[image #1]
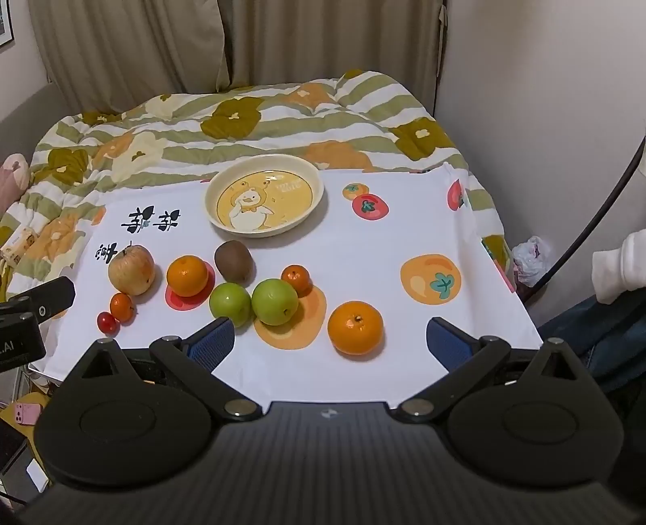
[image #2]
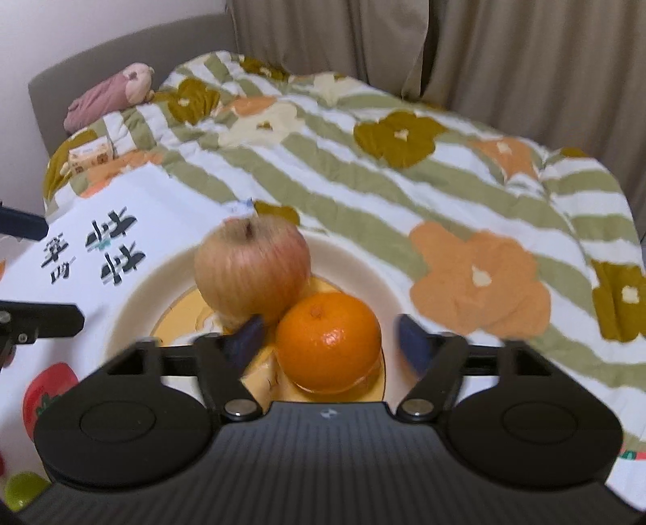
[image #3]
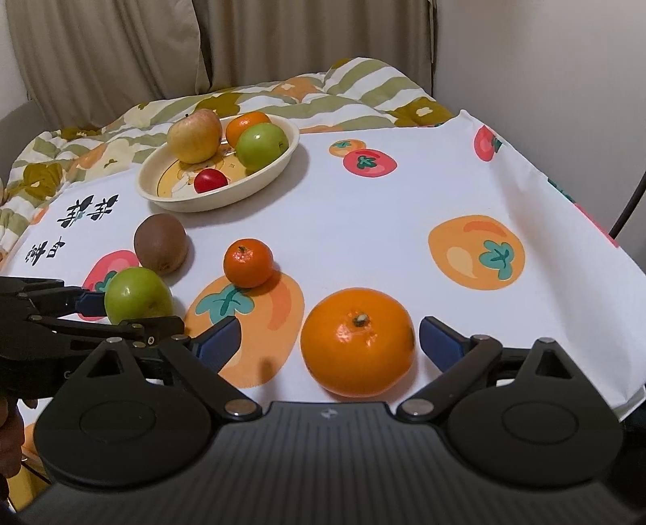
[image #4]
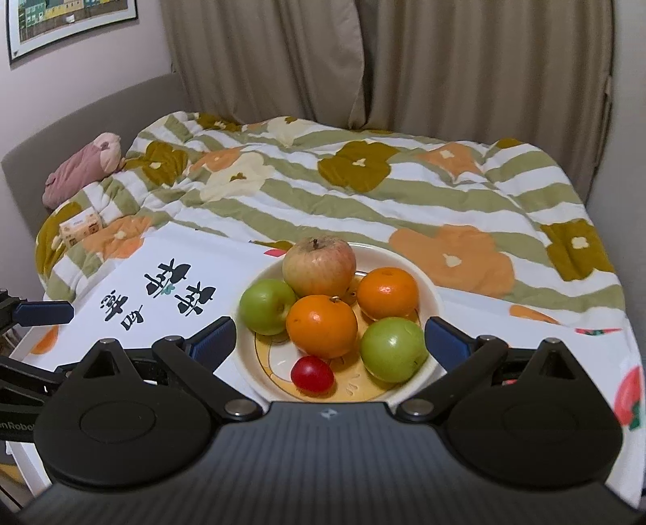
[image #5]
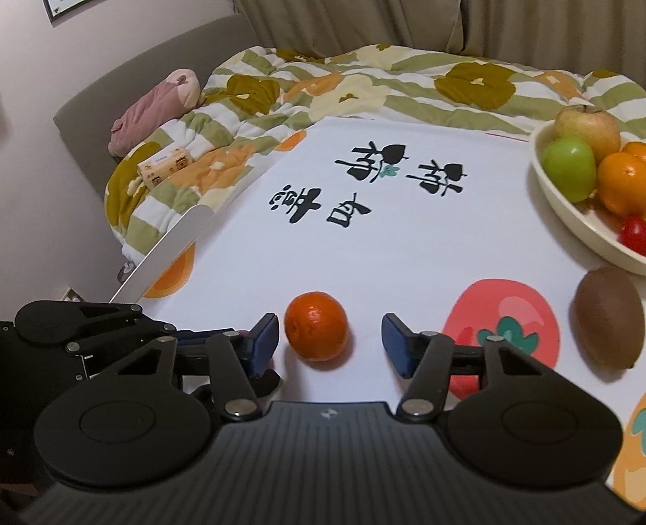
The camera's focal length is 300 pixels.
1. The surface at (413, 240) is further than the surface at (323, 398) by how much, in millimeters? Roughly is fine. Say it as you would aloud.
sixty millimetres
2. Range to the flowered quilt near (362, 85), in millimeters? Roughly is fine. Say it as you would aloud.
eight hundred fifty-three millimetres
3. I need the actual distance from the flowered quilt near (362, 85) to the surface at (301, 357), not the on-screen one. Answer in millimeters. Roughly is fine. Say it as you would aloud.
nine hundred four millimetres
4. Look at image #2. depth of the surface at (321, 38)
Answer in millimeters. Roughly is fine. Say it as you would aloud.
one thousand ninety-two millimetres
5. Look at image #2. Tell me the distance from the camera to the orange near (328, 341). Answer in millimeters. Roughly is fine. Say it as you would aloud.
one hundred twenty-two millimetres
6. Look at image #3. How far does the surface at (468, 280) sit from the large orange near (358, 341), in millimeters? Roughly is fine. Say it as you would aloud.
one hundred twenty millimetres
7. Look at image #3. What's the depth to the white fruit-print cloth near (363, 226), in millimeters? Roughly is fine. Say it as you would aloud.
two hundred fifty-six millimetres
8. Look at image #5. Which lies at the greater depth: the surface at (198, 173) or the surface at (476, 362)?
the surface at (198, 173)
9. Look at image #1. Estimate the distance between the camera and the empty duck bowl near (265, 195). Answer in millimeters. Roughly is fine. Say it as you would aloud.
five hundred two millimetres
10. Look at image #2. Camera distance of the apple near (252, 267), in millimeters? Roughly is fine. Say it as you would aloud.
one hundred fifty-nine millimetres
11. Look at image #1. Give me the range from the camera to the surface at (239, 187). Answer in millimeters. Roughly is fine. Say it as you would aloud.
five hundred fourteen millimetres
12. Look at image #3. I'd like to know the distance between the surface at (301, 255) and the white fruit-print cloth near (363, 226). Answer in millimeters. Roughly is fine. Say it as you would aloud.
sixty millimetres
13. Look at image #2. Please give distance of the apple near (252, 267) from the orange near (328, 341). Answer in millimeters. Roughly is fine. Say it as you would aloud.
sixty-two millimetres
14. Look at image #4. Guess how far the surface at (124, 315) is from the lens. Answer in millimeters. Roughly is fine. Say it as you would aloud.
three hundred fifteen millimetres
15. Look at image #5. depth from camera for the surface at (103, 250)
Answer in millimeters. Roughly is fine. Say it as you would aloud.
one thousand nineteen millimetres
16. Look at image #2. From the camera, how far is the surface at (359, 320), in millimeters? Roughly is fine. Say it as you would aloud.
one hundred twenty-eight millimetres
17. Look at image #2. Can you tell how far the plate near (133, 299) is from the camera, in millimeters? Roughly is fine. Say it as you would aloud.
one hundred seventy-seven millimetres
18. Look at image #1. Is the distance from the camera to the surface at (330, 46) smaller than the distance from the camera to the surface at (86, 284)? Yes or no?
no
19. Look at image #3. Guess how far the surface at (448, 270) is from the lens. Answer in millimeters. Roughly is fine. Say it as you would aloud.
two hundred seventeen millimetres
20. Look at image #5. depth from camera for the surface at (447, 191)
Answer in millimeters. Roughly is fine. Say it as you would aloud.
two hundred thirty-seven millimetres
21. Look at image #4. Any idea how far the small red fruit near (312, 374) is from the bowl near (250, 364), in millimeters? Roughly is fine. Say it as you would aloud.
fifty-eight millimetres
